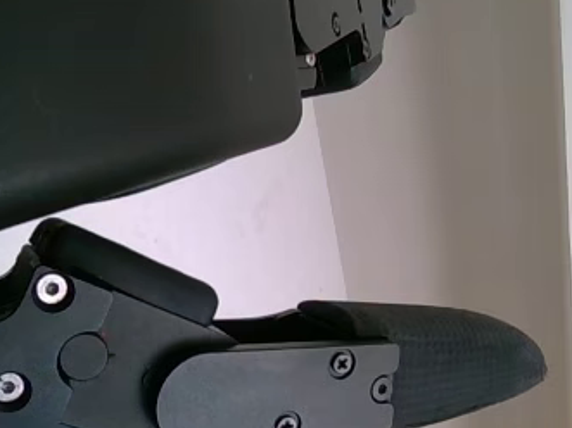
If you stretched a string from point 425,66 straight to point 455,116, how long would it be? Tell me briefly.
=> Straight-line distance, point 425,66 to point 455,116: 3.9 cm.
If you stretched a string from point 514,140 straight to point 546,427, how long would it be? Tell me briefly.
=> Straight-line distance, point 514,140 to point 546,427: 23.7 cm.
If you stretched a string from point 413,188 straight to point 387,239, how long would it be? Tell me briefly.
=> Straight-line distance, point 413,188 to point 387,239: 4.4 cm.
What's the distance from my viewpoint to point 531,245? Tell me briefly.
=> The distance between the lens and point 531,245 is 49.2 cm.
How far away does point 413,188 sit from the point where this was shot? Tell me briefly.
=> Point 413,188 is at a depth of 50.1 cm.
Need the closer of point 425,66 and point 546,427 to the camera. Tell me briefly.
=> Checking point 425,66 against point 546,427, the one with less depth is point 425,66.
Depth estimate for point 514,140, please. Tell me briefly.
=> Looking through the camera, point 514,140 is about 47.0 cm away.
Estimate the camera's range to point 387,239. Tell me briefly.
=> The distance between the lens and point 387,239 is 52.0 cm.
